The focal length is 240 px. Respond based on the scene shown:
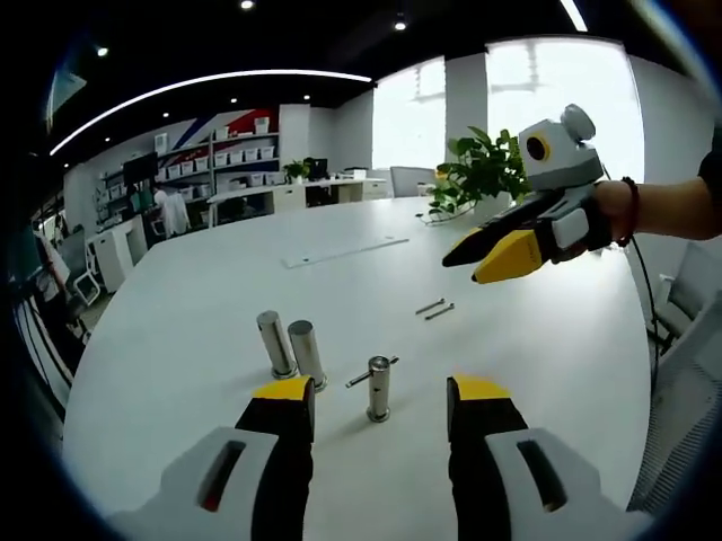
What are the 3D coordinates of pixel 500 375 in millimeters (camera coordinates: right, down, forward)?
(122, 99, 194)

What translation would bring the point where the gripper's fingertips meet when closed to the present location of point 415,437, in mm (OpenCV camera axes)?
(27, 63, 30)

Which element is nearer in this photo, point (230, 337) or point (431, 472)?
point (431, 472)

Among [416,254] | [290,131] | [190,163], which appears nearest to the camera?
[416,254]

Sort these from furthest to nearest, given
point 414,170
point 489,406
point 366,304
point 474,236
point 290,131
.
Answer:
point 290,131, point 414,170, point 366,304, point 474,236, point 489,406

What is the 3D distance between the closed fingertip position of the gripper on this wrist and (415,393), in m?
0.088

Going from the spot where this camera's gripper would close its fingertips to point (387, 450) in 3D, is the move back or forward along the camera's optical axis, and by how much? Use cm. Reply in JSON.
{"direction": "forward", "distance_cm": 2.1}

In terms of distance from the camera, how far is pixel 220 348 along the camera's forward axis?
220mm

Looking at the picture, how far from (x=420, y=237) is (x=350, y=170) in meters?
3.630

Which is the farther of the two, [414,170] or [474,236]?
[414,170]

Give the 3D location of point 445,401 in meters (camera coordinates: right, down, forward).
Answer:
(0.059, 0.108, 0.175)

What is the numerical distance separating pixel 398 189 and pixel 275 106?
15.429 feet

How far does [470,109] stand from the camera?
2215mm

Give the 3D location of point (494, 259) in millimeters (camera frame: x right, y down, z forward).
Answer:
(75, -9, 138)

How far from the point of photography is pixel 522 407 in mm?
156

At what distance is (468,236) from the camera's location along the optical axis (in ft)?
0.621

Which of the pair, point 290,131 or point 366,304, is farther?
point 290,131

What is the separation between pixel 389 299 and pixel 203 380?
0.838 feet

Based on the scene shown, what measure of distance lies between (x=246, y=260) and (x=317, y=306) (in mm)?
255

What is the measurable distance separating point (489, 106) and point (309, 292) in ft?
9.605

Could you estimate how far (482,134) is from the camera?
0.675 metres

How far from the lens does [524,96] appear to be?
64.82 inches

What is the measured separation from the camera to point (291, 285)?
361 mm

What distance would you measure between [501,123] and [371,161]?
2.699 m

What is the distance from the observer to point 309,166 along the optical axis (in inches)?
127.55

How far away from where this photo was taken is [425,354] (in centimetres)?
23.0

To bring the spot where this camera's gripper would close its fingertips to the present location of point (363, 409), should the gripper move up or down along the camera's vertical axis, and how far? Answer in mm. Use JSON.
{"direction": "down", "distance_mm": 51}
